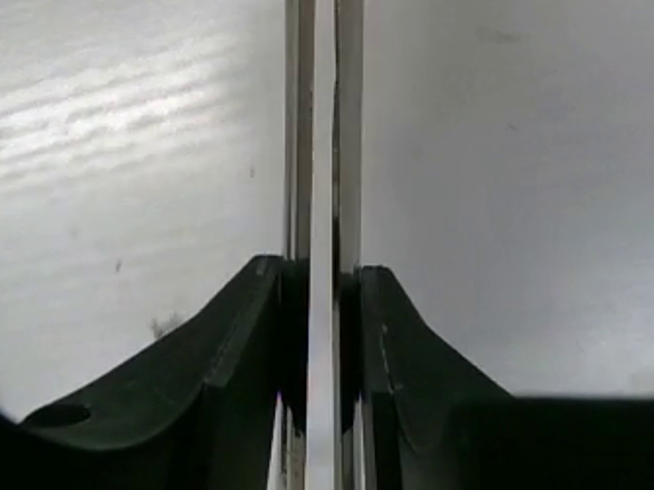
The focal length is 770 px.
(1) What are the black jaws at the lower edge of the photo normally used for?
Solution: They are normally used for gripping and holding objects.
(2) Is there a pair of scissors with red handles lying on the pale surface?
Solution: No, there is no pair of scissors with red handles on the pale surface.
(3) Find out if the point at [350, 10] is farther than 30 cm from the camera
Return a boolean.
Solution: False
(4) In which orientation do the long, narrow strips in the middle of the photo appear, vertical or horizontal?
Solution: Vertical
